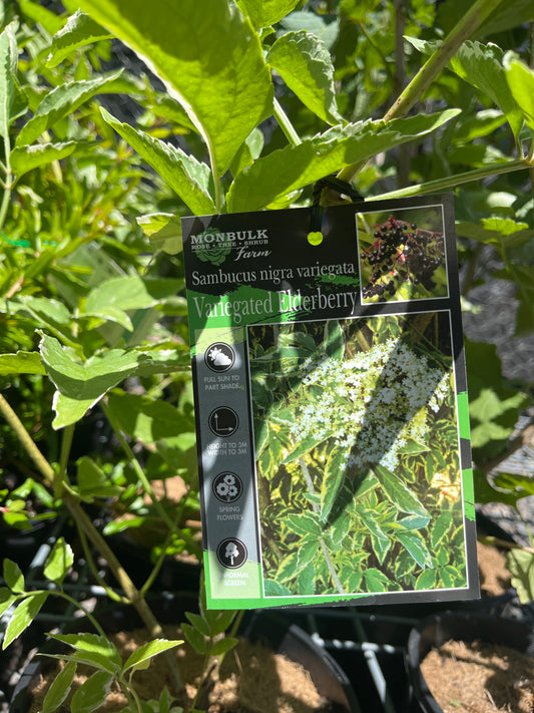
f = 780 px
Is it more than 0.1 m from the camera to the shaded leaf at (325, 157)? True or false?
Answer:
True
distance camera pixel (244, 298)
[m]
Answer:
0.270 m
How far off is the shaded leaf at (325, 157) from the plant tag at (330, 405) in m?
Answer:
0.090 m
Work out how far the plant tag at (330, 405) is from the camera's viewpoint. [m]
Answer:
0.277 m
Tell me the distance from the camera to pixel (375, 399). [m]
Answer:
0.278 m
Tell me how far into the scene pixel (392, 394) sits, measured from the camera. [m]
Answer:
0.277 m
Tell me how far into the scene pixel (284, 480) sits, measured from the camera. [m]
Answer:
0.280 m
